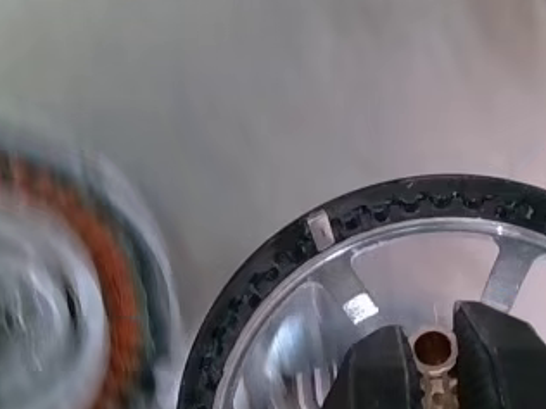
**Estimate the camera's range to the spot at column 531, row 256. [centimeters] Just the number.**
10.4

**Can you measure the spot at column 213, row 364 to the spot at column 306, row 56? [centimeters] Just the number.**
16.8

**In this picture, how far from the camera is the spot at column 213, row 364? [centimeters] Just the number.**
10.5

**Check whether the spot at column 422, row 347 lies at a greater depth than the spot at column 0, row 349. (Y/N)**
N

